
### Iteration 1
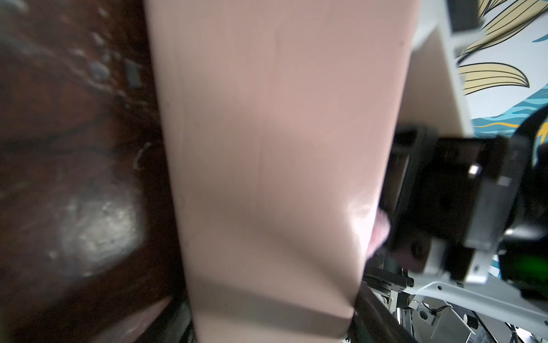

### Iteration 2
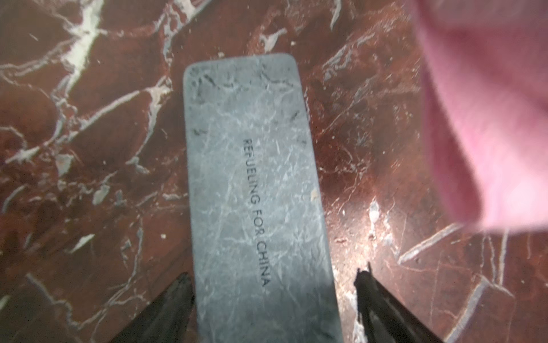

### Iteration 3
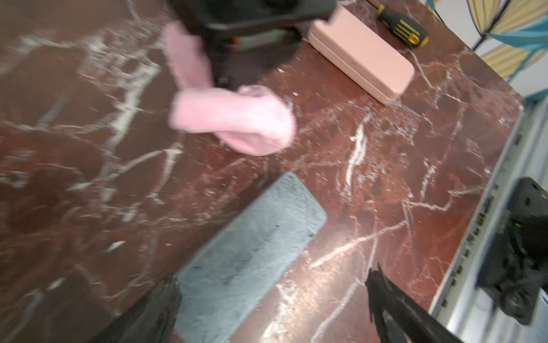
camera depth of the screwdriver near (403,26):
33.2 centimetres
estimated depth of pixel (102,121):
21.5 centimetres
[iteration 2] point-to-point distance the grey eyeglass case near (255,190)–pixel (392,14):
18.8 centimetres
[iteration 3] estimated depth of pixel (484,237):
27.3 centimetres
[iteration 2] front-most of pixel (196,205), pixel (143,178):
pixel (196,205)
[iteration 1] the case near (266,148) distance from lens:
5.4 centimetres
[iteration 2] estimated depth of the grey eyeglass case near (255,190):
9.5 centimetres
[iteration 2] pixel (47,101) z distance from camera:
13.2 centimetres
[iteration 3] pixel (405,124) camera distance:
30.1 centimetres
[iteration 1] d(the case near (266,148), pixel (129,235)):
5.4 centimetres
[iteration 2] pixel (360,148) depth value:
14.0 centimetres
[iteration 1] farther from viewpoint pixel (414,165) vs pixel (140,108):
pixel (414,165)
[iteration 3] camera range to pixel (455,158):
30.2 centimetres
